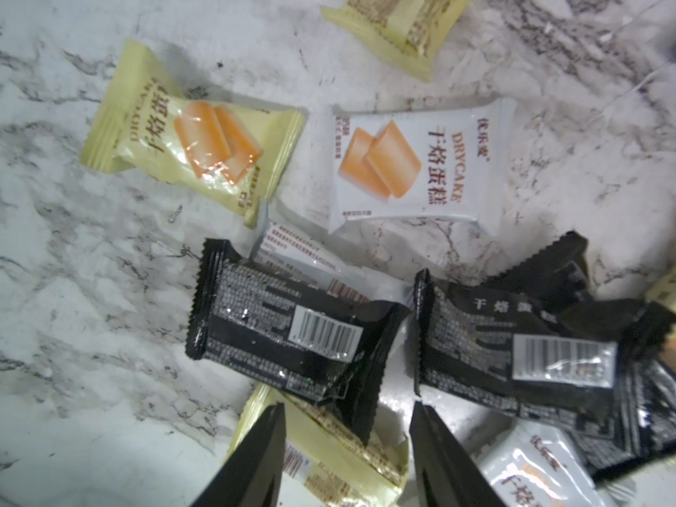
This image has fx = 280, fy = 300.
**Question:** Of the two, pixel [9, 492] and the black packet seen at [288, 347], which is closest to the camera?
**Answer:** The black packet seen at [288, 347]

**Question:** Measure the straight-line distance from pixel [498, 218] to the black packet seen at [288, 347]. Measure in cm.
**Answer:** Roughly 10.1cm

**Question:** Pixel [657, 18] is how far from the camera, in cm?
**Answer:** Roughly 11.8cm

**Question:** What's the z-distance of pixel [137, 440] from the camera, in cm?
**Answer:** Roughly 15.1cm

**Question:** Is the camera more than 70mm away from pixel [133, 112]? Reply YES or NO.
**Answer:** YES

